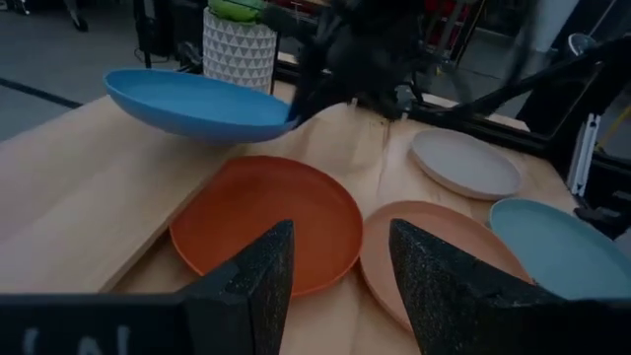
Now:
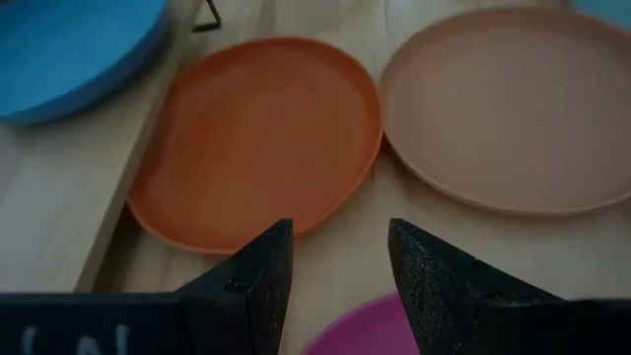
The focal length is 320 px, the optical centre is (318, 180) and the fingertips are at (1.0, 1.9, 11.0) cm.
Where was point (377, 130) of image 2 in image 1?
[356, 252]
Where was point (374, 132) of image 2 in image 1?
[353, 252]
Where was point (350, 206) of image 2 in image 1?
[321, 296]
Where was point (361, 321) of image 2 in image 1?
out of view
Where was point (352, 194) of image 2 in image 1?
[327, 286]
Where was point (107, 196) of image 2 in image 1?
[163, 216]
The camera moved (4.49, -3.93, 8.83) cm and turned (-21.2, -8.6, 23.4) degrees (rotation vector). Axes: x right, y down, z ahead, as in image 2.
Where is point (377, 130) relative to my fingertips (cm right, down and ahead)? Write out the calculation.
Match in image 1: (356, 252)
Lens distortion: small
With the camera's turn undone = (356, 252) rotated by (21.2, 8.6, -23.4) degrees = (407, 104)
Disparity in x = 407 − 377 = 30 px
Pixels from centre = 407 − 318 = 89 px
Depth = (focal length × move right − pixels from centre × move ahead) ÷ disparity = (320 × 4.49 − 89 × 8.83) ÷ 30 = (1436.8 − 785.87) ÷ 30 = 650.93 ÷ 30 = 21.7 cm
Right of the camera = (x − centre x) × depth ÷ focal length = (377 − 318) × 21.7 ÷ 320 = 4.0 cm
Down from the camera = (y − centre y) × depth ÷ focal length = (130 − 180) × 21.7 ÷ 320 = -3.4 cm
Offset = (right, down, depth) − fingertips = (4.0, -3.4, 21.7) − (1.0, 1.9, 11.0) = (3.0, -5.3, 10.7) cm
If I closed now, would that point be between the fingertips? no
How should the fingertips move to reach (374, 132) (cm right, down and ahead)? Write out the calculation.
Match in image 1: (353, 252)
Lens distortion: small
With the camera's turn undone = (353, 252) rotated by (21.2, 8.6, -23.4) degrees = (404, 105)
Disparity in x = 404 − 374 = 30 px
Pixels from centre = 404 − 318 = 86 px
Depth = (focal length × move right − pixels from centre × move ahead) ÷ disparity = (320 × 4.49 − 86 × 8.83) ÷ 30 = (1436.8 − 759.38) ÷ 30 = 677.42 ÷ 30 = 22.6 cm
Right of the camera = (x − centre x) × depth ÷ focal length = (374 − 318) × 22.6 ÷ 320 = 4.0 cm
Down from the camera = (y − centre y) × depth ÷ focal length = (132 − 180) × 22.6 ÷ 320 = -3.4 cm
Offset = (right, down, depth) − fingertips = (4.0, -3.4, 22.6) − (1.0, 1.9, 11.0) = (3.0, -5.3, 11.6) cm
If I closed now, would that point be between the fingertips? no
